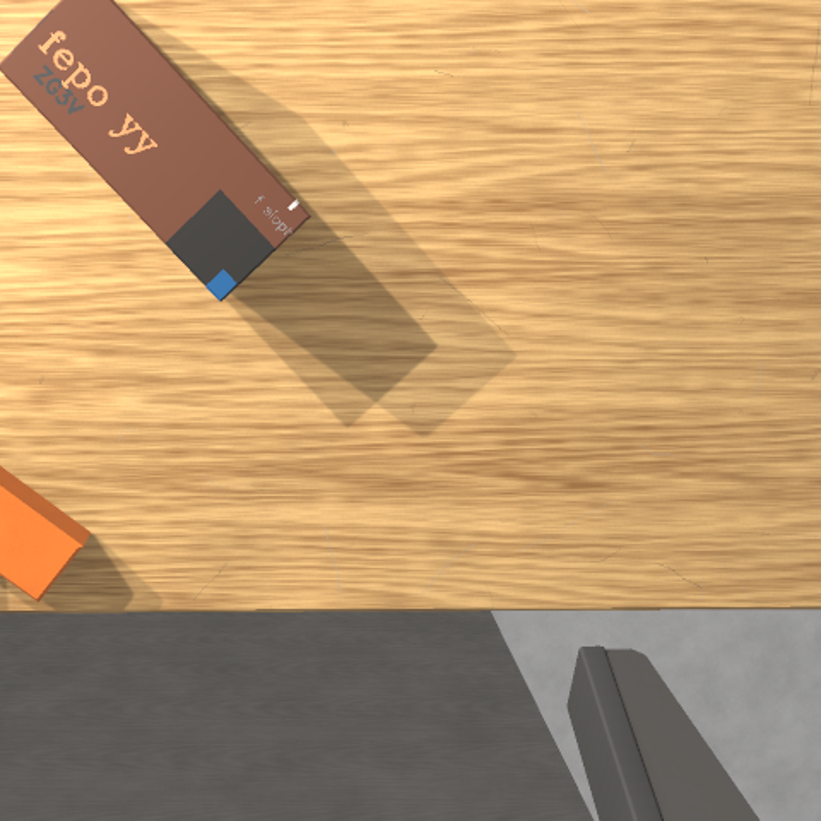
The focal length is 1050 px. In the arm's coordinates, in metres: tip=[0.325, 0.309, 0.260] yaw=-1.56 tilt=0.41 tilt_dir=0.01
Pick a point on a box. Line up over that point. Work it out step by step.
Box: pixel (154, 141)
Going straight down, the gripper lands at: (256, 321)
Gap right in the image ~ -0.029 m
Gap up in the image ~ 0.062 m
Image right, in the arm's axes = (cos(yaw), sin(yaw)) = (cos(-1.56), sin(-1.56)) = (0.011, -1.000)
Image up, in the arm's axes = (-sin(yaw), cos(yaw)) = (1.000, 0.011)
Move = gap right * image right + gap up * image up = -0.029 * (0.011, -1.000) + 0.062 * (1.000, 0.011) = (0.062, 0.030) m
New position = tip + move = (0.325, 0.309) + (0.062, 0.030) = (0.387, 0.339) m
Distance to move = sqrt(0.062**2 + 0.030**2) = 0.069 m
Lined up already (within 0.02 m)? 0.069 >= 0.02, so no
